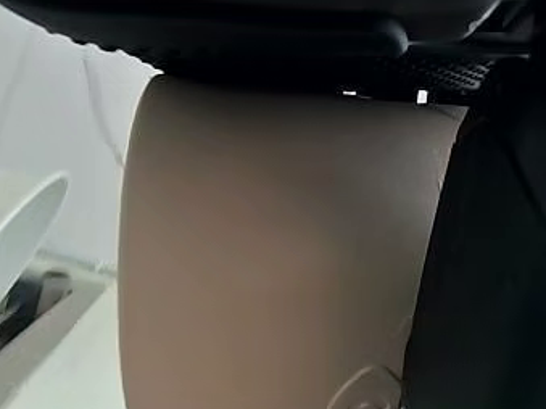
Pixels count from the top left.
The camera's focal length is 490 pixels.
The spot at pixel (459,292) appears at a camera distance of 2.5 inches.
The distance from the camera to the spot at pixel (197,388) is 3.6 inches.
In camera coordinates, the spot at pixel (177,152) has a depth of 3.4 inches.
